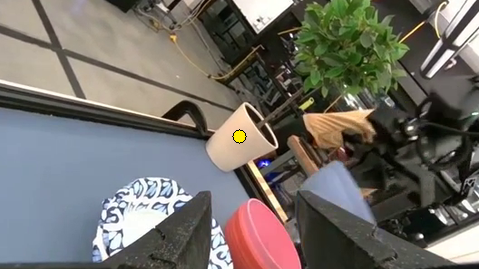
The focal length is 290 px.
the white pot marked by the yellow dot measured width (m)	0.158
